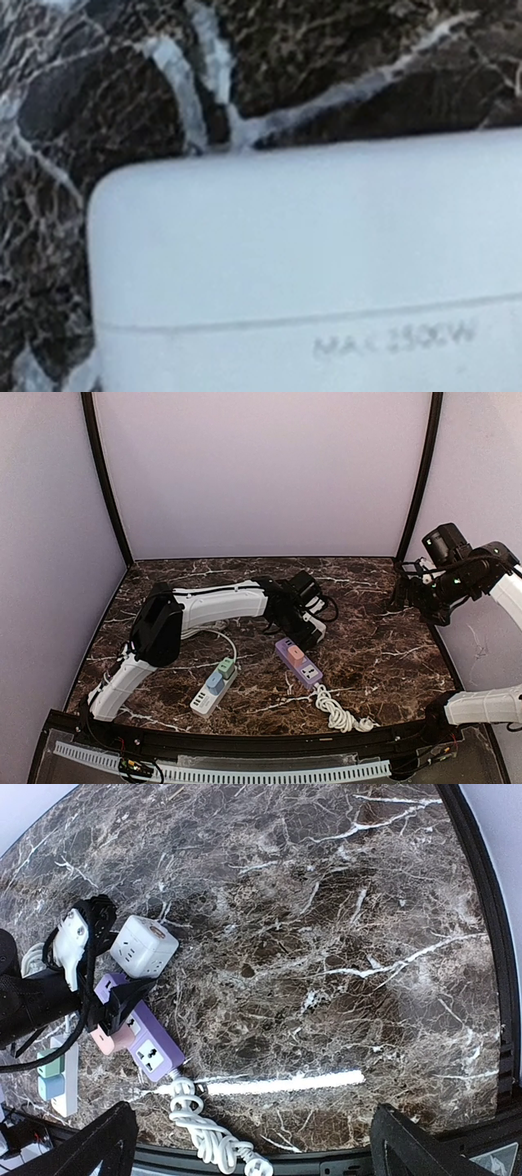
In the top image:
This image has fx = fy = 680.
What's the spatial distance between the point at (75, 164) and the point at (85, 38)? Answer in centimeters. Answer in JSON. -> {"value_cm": 2.3}
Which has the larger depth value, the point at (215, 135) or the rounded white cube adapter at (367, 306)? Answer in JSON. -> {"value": "point at (215, 135)"}
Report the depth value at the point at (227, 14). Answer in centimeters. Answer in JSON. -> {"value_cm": 11.6}
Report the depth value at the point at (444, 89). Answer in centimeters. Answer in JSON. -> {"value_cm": 11.3}
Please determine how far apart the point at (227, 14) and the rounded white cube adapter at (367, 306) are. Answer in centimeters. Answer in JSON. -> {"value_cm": 7.3}
